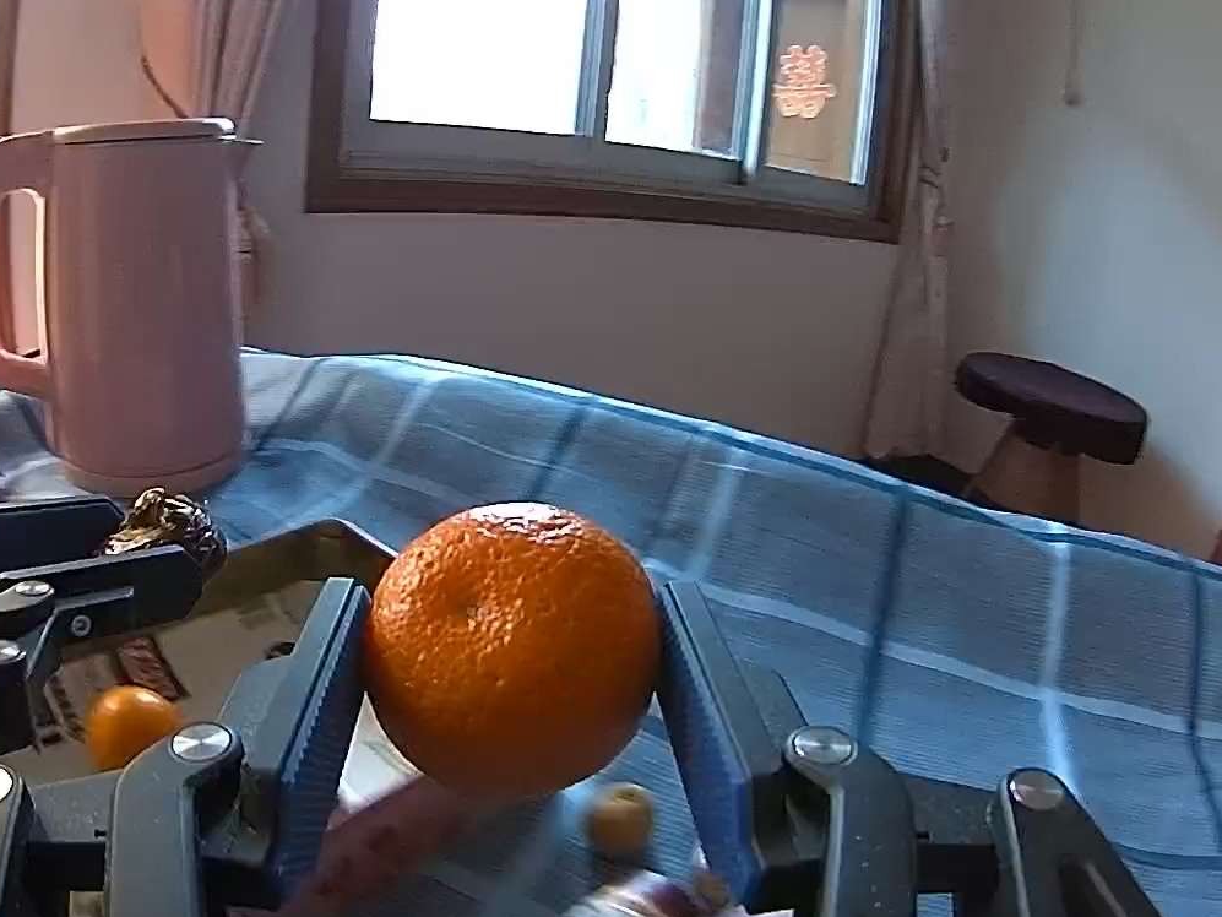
Should I tell a person facing the camera to turn to their left from the large orange near (512, 629) to find the pink kettle?
no
Using a camera frame where z increases straight out from the lens, is the z value of the large orange near (512, 629) larger than that of the pink kettle?
no
Treating the image as a 2D array with row 0 at the bottom, is the large orange near (512, 629) in a lower-numbered row than the pink kettle?
yes
Suppose the pink kettle gets bumped rightward in the photo. Does that move it toward the centre?
yes
